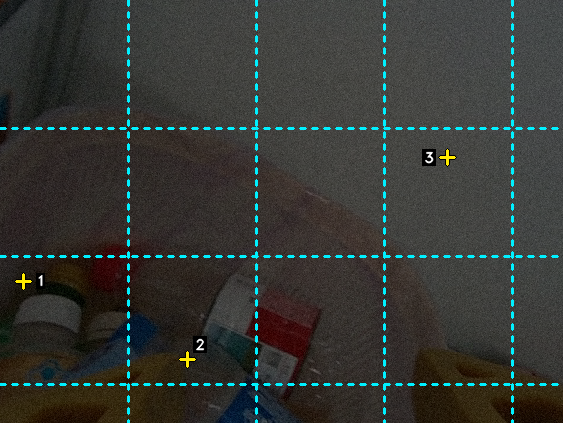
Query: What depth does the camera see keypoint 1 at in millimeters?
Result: 281 mm.
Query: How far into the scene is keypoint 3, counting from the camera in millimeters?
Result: 550 mm.
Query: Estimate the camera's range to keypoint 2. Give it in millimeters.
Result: 259 mm.
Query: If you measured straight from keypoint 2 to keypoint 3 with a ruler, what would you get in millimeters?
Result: 411 mm.
